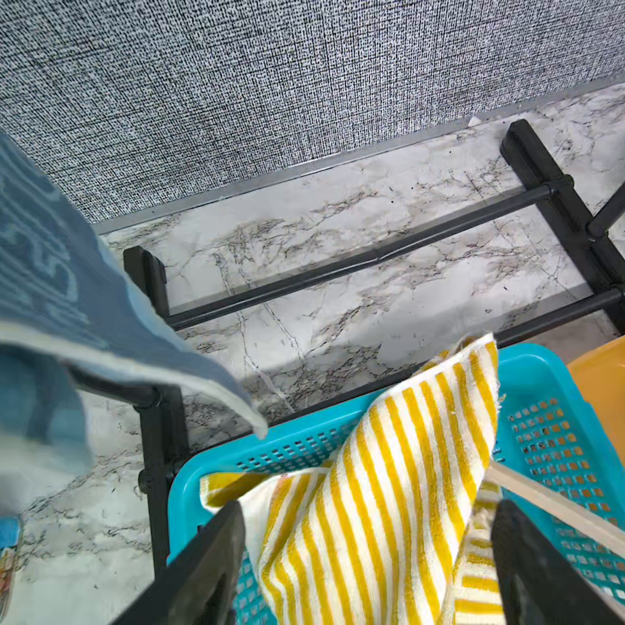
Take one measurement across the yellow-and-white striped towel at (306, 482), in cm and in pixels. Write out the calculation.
Physical size ≈ 21.7 cm
Opposite edges: (201, 484), (482, 479)
Size in the image = sqrt((482 - 201)^2 + (484 - 479)^2) = 281 px
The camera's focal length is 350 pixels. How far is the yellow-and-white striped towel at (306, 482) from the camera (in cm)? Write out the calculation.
Distance from the camera = focal length * physical size / size in the image = 350 * 21.7 / 281 = 27.0 cm
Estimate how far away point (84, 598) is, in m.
0.33
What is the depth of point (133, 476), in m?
0.37
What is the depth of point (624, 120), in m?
0.54
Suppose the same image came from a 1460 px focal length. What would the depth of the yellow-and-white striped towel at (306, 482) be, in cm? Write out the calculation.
Distance from the camera = focal length * physical size / size in the image = 1460 * 21.7 / 281 = 112.7 cm
